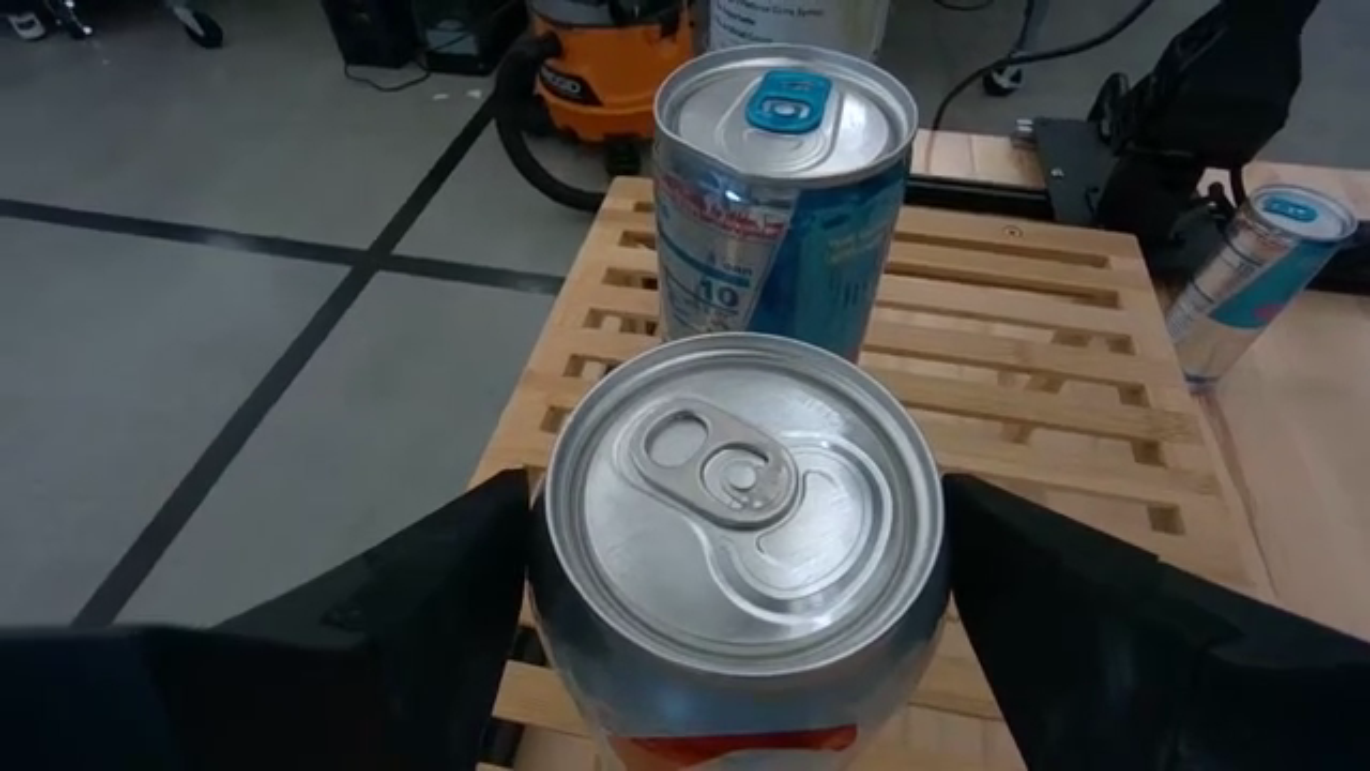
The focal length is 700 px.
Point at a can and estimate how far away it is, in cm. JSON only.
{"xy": [739, 579], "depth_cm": 8.9}
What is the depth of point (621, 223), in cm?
33.2
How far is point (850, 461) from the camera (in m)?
0.101
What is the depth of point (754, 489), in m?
0.096
